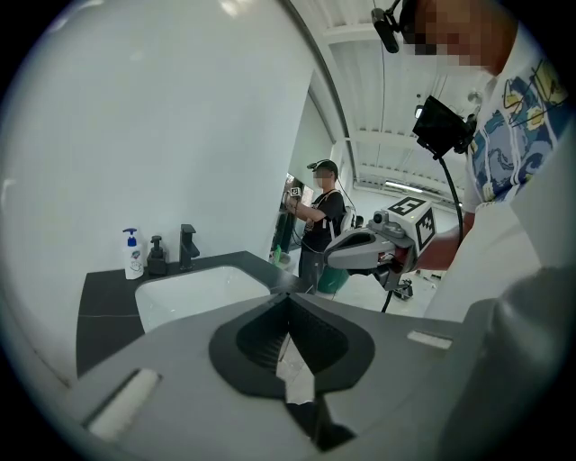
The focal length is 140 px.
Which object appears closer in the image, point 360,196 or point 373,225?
point 373,225

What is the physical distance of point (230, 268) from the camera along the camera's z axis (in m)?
0.610

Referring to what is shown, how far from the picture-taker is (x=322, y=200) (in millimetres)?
1056

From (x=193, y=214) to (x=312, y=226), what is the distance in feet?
2.763

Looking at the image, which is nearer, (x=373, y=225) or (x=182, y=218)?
(x=373, y=225)

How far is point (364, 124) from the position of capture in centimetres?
171.0

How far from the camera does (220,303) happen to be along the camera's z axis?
0.522 metres

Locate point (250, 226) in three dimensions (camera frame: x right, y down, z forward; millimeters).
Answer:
(-242, -21, 830)

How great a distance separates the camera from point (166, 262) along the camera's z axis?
44.6 centimetres

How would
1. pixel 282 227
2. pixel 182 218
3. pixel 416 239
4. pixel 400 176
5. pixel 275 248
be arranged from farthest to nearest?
pixel 400 176
pixel 282 227
pixel 275 248
pixel 182 218
pixel 416 239

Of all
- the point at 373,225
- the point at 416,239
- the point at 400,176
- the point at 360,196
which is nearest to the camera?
the point at 416,239

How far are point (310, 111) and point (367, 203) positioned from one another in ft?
10.112

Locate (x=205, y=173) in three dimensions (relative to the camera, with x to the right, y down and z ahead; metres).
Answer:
(-0.359, -0.243, 0.505)

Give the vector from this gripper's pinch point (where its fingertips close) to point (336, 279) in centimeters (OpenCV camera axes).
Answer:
(61.0, 60.5, 157.3)

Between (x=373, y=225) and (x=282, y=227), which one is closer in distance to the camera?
(x=373, y=225)

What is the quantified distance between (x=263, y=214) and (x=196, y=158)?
1.732 feet

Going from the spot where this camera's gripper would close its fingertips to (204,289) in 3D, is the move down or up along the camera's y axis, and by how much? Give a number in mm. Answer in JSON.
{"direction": "down", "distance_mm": 202}

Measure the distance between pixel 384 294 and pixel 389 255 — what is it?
2.651 m

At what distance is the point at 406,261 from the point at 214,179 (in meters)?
0.694

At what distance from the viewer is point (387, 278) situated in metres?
0.172

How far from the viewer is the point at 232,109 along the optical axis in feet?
1.605

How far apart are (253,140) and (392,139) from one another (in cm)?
239.9

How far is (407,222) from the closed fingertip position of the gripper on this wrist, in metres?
0.169

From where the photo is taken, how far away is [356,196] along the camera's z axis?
3689mm

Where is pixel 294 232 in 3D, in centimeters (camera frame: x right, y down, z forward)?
(7.5, 4.1, 187.0)

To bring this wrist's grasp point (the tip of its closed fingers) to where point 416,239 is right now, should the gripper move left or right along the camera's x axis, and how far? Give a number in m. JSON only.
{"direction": "right", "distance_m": 0.158}

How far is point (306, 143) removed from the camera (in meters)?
1.456
